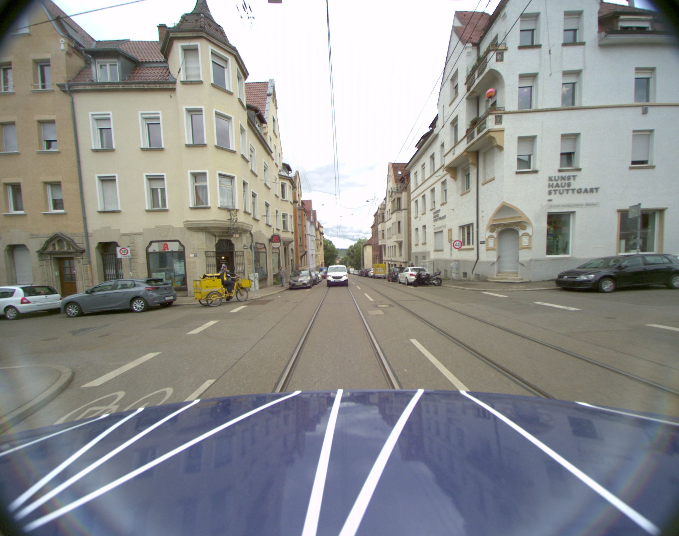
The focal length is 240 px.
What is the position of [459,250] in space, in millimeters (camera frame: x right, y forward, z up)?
(7746, 15549, 1311)

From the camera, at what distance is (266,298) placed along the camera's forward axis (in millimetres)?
13477

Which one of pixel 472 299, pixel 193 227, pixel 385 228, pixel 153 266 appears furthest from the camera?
pixel 385 228

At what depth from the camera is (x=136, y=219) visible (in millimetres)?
13011

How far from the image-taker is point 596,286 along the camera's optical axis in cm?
944

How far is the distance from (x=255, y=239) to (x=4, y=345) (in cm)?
1152

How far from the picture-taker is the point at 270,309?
386 inches

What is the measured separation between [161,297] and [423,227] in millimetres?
23216

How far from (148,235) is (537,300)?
18.9 meters

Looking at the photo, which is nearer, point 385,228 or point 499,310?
point 499,310

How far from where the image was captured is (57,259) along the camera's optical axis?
13139mm

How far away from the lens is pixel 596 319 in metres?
6.55

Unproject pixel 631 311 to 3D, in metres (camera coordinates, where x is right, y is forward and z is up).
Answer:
(8.60, 7.04, -1.19)

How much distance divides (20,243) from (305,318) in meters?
17.5

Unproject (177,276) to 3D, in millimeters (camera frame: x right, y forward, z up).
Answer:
(-9287, 13561, -349)

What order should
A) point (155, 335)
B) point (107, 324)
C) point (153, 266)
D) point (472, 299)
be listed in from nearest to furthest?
point (155, 335)
point (107, 324)
point (472, 299)
point (153, 266)

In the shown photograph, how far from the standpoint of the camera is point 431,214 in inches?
912

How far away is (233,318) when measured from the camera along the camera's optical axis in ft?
27.3

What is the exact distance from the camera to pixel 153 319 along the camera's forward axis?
340 inches

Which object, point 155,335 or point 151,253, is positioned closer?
point 155,335

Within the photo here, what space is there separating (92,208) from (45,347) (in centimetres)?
1046

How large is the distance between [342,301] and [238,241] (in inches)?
300

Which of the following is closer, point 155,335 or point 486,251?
point 155,335
